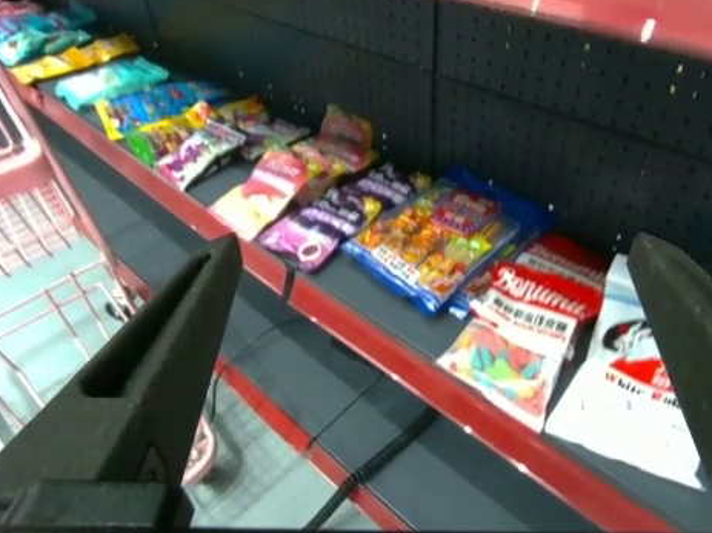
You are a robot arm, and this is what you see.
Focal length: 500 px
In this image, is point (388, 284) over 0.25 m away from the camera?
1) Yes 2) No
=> 1)
